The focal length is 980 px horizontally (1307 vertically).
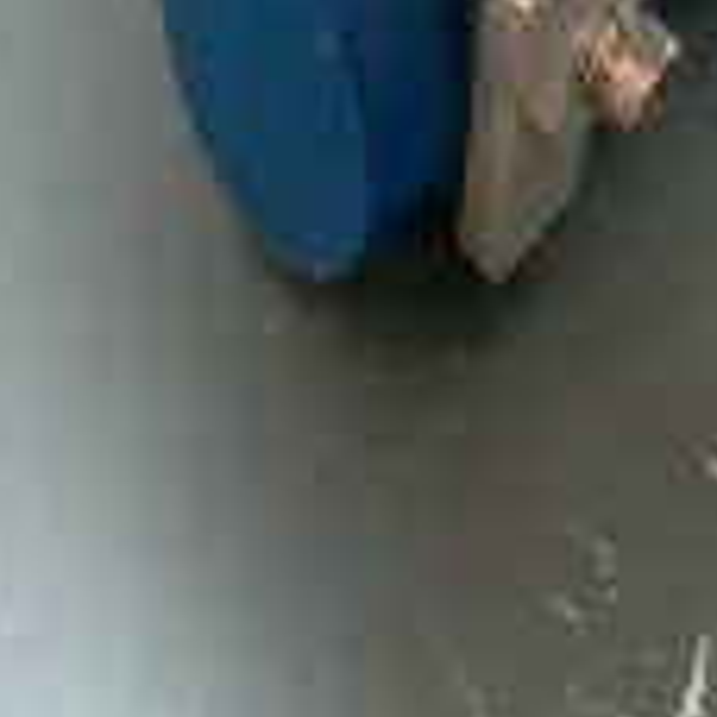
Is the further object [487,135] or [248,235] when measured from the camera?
[248,235]

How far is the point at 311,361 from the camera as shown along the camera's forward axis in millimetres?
138

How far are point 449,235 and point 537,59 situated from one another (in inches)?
1.62

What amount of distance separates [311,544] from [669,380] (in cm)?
5.4

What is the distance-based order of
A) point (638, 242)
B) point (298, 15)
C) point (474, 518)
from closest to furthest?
point (298, 15) → point (474, 518) → point (638, 242)

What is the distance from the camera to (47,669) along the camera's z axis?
0.384ft

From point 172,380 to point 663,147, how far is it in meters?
0.084

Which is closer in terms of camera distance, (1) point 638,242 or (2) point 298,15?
(2) point 298,15

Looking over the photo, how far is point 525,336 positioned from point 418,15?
43 millimetres

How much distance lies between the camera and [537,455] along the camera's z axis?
0.133 metres

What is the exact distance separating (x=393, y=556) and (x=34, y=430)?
0.161 ft

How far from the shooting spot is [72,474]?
128 mm

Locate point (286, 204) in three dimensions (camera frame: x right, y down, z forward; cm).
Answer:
(-1.0, -1.6, 13.1)

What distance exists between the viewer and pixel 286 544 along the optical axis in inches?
4.94

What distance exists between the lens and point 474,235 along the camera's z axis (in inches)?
5.18

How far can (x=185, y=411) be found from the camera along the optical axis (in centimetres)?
13.3

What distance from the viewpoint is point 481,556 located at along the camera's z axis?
0.415ft

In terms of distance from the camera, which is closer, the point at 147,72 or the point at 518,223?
the point at 518,223

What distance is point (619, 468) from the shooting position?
13.3 cm

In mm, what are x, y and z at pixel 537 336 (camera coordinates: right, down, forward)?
(26, -2, 142)

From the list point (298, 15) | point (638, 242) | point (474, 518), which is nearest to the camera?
point (298, 15)

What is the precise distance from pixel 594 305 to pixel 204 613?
65mm

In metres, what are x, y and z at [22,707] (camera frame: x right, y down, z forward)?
(-0.039, 0.030, 0.115)
